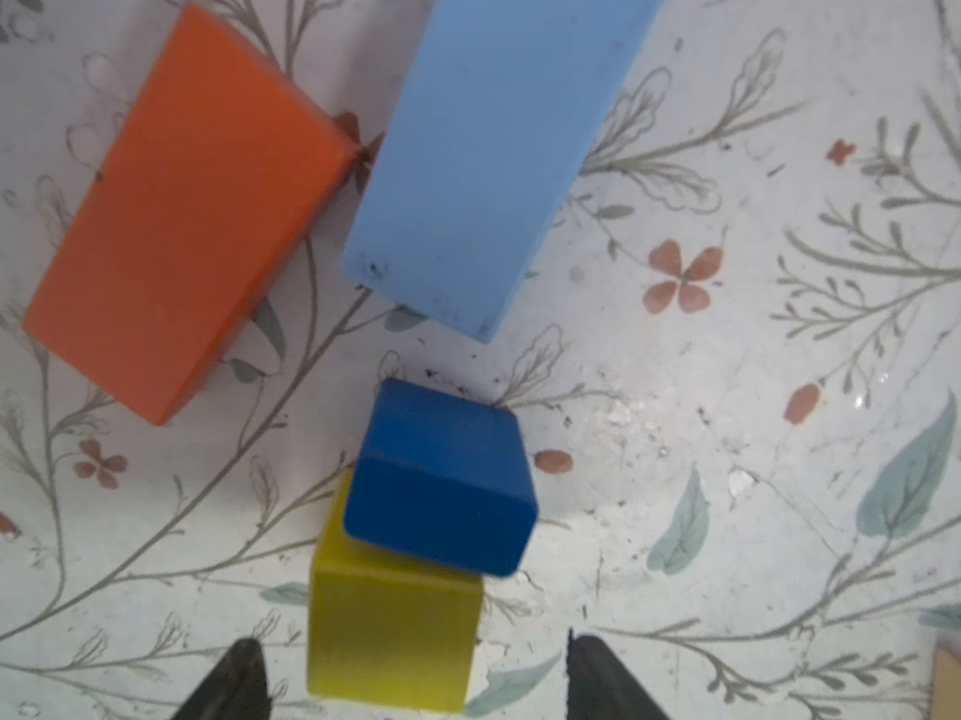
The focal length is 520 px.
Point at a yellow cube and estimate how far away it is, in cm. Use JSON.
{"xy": [392, 609], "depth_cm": 9.1}
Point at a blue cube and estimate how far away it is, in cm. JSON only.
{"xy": [444, 492], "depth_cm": 8.2}
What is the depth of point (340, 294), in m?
0.103
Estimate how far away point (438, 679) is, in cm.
9.6
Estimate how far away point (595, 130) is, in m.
0.077
